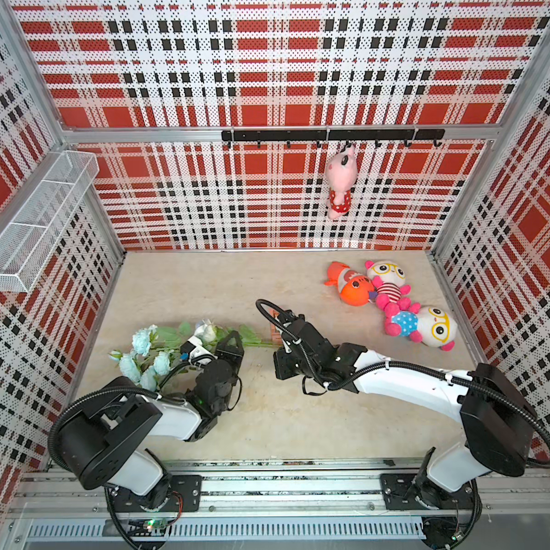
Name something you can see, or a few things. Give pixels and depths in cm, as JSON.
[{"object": "pink hanging plush toy", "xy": [341, 167], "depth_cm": 91.6}, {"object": "white wire mesh basket", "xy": [19, 255], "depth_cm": 71.0}, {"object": "pink striped owl plush", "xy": [389, 279], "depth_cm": 106.4}, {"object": "black hook rail", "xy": [408, 135], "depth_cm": 90.0}, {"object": "orange fish plush toy", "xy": [354, 289], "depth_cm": 101.3}]
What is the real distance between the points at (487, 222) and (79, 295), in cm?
125.4
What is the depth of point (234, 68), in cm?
80.3
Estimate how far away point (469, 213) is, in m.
1.10
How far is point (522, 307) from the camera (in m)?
0.87
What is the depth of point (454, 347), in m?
0.96
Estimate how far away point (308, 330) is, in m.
0.64
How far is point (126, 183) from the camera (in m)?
1.06
